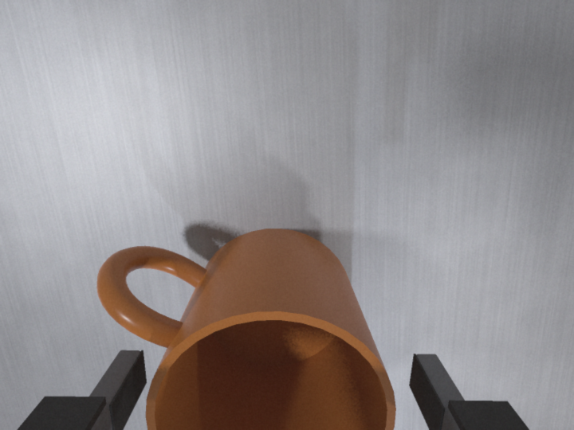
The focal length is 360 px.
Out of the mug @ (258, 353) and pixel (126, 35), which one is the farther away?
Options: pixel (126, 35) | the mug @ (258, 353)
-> the mug @ (258, 353)
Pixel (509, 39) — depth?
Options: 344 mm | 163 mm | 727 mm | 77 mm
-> 163 mm
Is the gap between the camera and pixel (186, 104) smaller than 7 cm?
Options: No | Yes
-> No
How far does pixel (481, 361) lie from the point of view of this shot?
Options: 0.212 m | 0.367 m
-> 0.212 m
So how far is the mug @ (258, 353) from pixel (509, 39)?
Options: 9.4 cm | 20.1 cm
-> 20.1 cm
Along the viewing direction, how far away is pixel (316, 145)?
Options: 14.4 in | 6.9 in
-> 6.9 in
